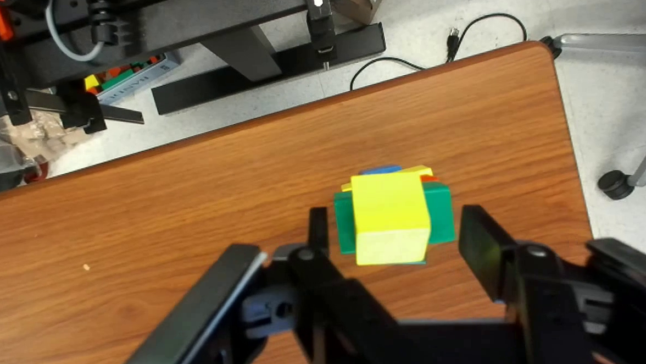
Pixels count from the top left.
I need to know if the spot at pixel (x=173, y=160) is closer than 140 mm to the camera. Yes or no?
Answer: No.
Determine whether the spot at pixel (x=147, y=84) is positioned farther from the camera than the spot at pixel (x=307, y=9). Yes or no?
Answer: Yes.
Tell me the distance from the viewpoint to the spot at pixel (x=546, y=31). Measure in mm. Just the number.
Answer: 1028
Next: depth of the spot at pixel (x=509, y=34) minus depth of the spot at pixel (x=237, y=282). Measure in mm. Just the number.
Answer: 927
